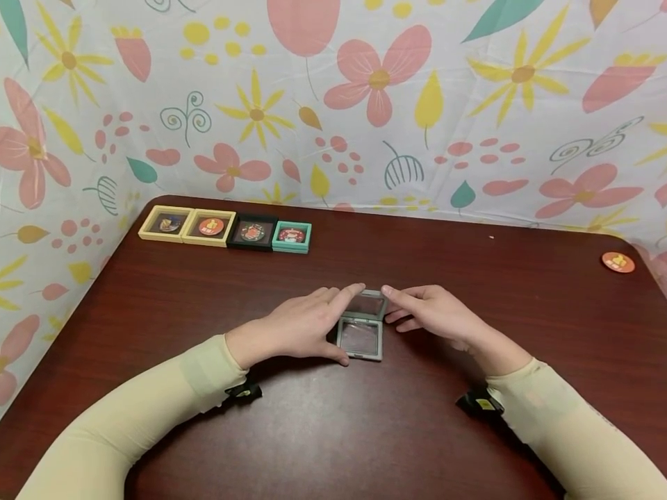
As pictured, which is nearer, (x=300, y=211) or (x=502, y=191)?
(x=502, y=191)

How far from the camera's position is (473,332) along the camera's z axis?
439 mm

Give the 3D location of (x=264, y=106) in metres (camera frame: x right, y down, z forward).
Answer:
(-0.108, -0.248, 0.504)

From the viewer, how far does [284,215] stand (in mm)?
711

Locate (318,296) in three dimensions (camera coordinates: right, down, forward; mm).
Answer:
(-24, 79, 502)

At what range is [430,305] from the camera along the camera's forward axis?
0.461 meters

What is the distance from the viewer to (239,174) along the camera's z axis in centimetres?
64.9

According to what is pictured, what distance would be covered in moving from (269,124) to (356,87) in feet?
0.500

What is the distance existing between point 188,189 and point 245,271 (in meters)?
0.274

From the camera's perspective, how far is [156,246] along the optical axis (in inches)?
24.62

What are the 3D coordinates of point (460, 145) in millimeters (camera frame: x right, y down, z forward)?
(195, -179, 534)

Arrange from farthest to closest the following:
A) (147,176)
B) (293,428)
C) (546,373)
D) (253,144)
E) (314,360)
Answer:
(147,176) → (253,144) → (314,360) → (293,428) → (546,373)

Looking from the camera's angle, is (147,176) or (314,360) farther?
(147,176)

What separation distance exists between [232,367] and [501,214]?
23.44 inches

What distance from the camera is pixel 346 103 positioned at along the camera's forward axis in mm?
497

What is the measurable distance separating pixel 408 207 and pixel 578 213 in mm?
312

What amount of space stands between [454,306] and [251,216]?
445 mm

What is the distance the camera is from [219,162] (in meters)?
0.623

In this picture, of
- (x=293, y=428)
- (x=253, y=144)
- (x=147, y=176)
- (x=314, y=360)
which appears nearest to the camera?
(x=293, y=428)

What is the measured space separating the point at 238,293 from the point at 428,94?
0.459 meters

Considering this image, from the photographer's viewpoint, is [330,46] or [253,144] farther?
[253,144]

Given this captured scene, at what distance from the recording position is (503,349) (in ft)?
1.392

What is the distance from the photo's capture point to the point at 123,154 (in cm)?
59.7
